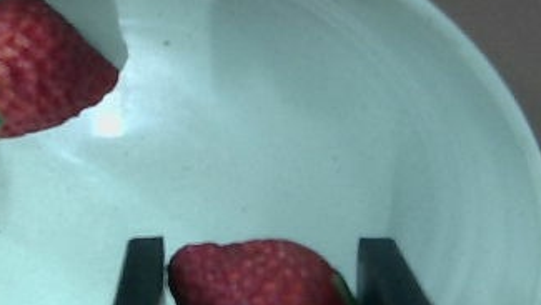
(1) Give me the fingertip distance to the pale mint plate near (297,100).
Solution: Estimated at 4.2 cm.
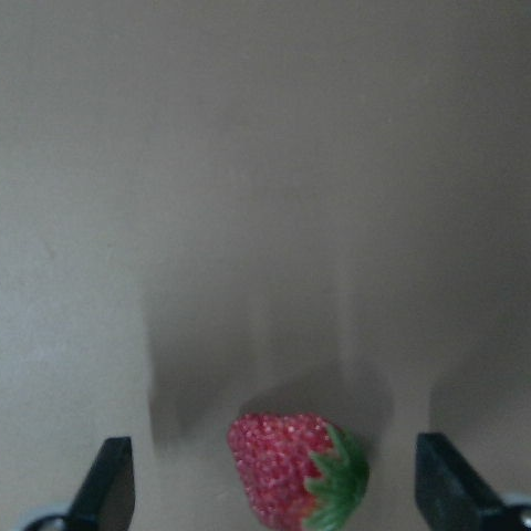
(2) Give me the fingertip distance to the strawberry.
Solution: Estimated at 2.7 cm.
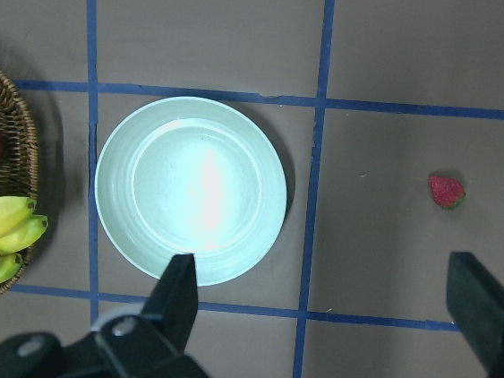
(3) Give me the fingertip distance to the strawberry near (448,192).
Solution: Estimated at 28.9 cm.
